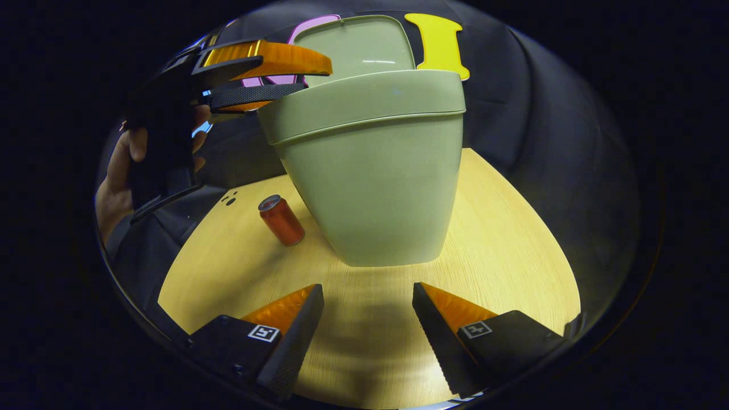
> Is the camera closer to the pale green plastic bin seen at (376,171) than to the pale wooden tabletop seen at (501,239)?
Yes.
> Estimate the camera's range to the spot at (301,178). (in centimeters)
17.9 cm.
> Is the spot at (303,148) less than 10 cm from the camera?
No.
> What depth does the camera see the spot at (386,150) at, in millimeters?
147 mm.
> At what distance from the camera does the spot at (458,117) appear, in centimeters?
12.2 cm.
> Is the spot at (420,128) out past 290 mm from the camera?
No.
